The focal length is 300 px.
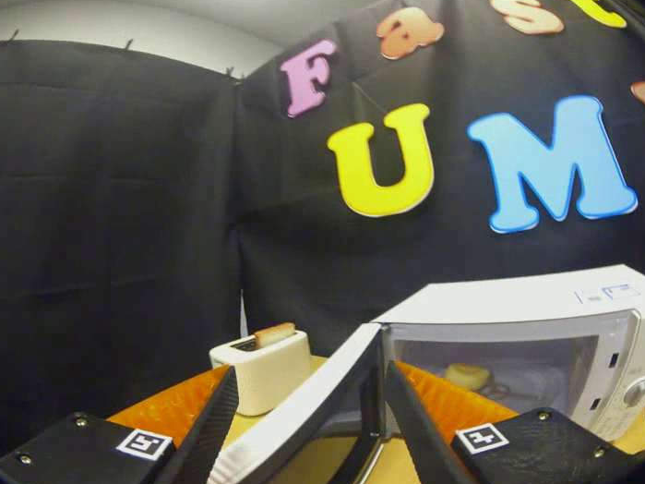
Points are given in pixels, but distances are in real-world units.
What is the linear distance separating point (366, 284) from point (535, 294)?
1.540ft

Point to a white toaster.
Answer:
(263, 367)

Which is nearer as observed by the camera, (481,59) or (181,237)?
(481,59)

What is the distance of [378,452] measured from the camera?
335 mm

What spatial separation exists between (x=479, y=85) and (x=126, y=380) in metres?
1.296

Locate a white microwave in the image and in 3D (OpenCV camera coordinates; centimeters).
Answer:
(543, 311), at (24.5, 8.6, 26.0)

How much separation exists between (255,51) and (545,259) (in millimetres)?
2321

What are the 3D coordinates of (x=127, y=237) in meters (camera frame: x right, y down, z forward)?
(-0.568, -0.018, 0.754)

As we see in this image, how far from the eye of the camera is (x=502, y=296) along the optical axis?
36.7 centimetres

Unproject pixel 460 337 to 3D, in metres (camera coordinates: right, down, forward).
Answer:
(0.149, 0.115, 0.284)

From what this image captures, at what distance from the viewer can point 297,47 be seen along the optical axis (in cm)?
94.9

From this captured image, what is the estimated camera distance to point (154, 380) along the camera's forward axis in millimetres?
724

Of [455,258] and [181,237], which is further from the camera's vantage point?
[181,237]

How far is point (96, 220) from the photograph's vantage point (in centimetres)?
68.0

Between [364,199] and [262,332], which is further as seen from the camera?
[364,199]

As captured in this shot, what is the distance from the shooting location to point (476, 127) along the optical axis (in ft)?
1.867

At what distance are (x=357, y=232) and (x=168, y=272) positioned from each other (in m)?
0.581

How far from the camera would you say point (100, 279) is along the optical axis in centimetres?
66.8

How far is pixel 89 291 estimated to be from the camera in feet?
2.084
